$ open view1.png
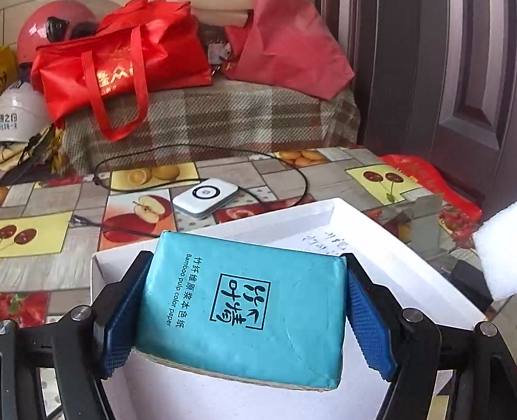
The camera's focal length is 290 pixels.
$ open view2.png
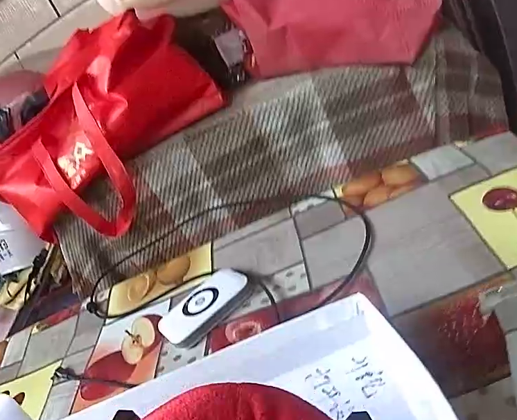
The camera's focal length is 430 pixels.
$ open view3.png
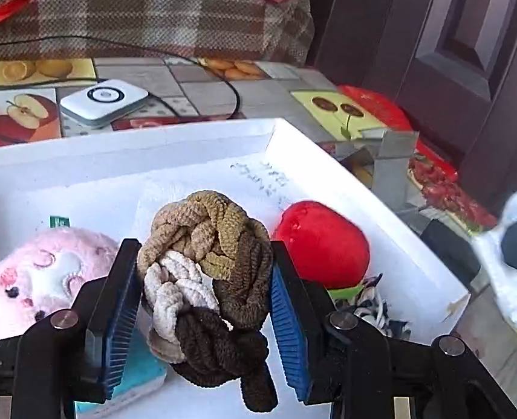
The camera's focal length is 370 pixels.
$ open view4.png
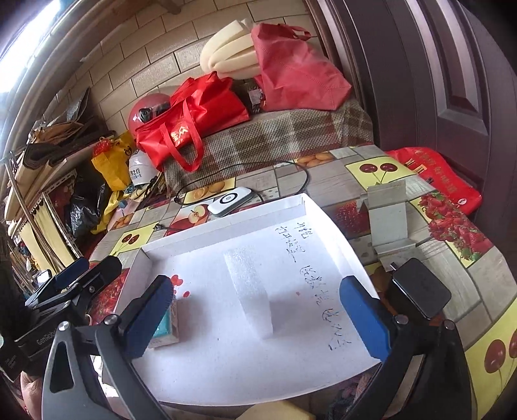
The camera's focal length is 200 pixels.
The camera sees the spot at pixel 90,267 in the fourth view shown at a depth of 40.4cm.
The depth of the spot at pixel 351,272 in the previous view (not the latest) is 22.0cm.
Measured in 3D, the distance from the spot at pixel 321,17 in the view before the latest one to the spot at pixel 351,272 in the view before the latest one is 66.5cm.
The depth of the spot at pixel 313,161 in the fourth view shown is 46.3cm.
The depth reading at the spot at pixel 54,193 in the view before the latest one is 24.5cm.
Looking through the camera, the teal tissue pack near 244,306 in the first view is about 8.8cm away.
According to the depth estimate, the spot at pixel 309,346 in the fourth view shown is 15.6cm from the camera.
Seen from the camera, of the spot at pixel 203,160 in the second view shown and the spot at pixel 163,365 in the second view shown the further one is the spot at pixel 203,160 in the second view shown.
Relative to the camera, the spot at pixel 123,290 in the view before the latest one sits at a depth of 8.9cm.
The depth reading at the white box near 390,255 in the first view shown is 30.6cm.
